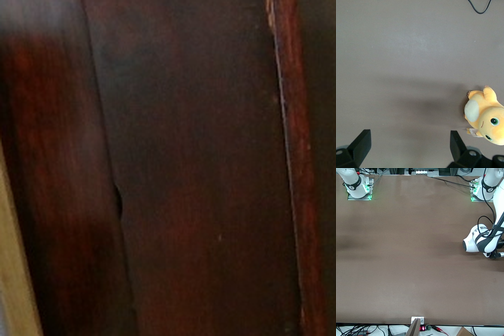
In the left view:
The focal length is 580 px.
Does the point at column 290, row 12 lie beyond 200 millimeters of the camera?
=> yes
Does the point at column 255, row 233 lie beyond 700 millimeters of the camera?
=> no
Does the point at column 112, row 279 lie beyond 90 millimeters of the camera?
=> yes
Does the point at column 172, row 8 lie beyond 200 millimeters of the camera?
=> yes
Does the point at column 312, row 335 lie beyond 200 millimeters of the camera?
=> yes
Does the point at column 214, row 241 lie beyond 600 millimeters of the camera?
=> no
